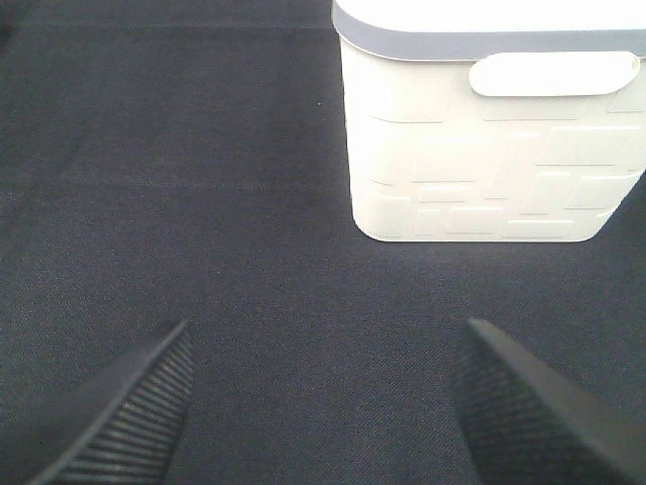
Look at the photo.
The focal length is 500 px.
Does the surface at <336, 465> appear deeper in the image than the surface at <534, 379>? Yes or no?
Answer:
Yes
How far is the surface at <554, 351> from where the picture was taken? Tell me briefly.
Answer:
Looks like 0.368 meters.
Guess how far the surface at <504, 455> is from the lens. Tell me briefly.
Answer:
Somewhere near 0.099 meters.
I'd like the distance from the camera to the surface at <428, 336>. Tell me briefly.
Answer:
Depth: 0.377 meters.
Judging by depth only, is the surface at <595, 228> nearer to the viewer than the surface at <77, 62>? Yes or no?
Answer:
Yes
